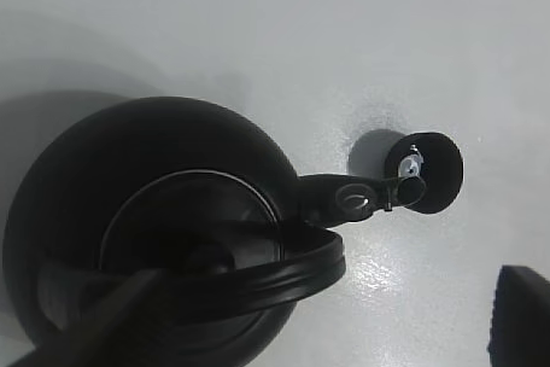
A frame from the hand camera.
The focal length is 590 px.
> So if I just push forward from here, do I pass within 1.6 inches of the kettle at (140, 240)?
no
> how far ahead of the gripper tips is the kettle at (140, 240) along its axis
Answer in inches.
3.6 inches
